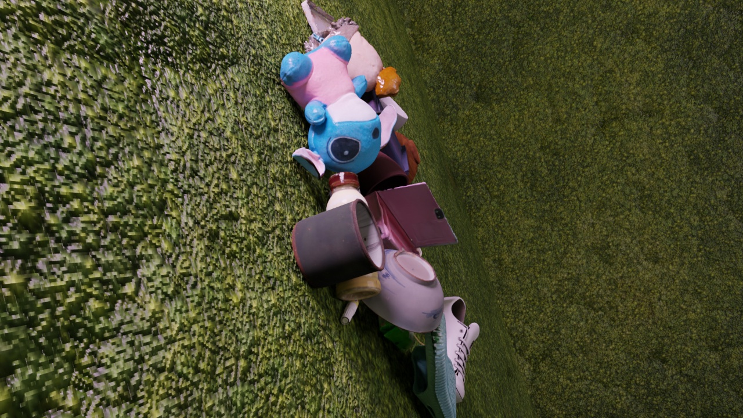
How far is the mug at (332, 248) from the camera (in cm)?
61.5
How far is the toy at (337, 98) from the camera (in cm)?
74.5
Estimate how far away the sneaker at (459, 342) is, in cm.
105.4
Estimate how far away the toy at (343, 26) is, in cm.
90.3
